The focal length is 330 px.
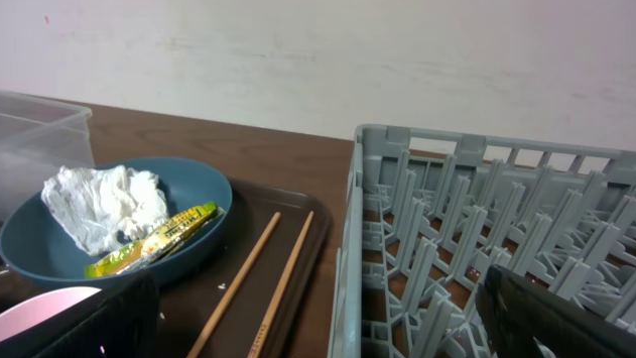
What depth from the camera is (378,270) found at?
317mm

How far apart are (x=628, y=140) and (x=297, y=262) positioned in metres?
0.55

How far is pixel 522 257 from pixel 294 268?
0.22 m

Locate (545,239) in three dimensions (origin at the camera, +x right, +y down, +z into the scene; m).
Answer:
(0.242, 0.064, 0.349)

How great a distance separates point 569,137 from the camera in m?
0.52

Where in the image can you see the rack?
(478, 239)

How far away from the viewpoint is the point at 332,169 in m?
0.51

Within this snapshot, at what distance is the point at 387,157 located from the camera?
17.10 inches

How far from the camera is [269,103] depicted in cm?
61.0

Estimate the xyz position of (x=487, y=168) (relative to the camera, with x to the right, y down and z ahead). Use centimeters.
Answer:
(20.9, -1.2, 40.6)

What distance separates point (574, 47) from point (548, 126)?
11.7cm

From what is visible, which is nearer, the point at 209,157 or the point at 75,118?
the point at 75,118

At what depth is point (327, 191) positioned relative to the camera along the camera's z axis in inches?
17.97

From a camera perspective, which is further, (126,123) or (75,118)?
(126,123)

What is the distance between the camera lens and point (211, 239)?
30.3cm

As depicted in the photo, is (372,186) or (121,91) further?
(121,91)

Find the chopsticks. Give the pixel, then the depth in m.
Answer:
[282, 284], 0.301 m

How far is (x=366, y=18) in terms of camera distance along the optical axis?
511 millimetres

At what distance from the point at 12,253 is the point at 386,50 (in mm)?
521
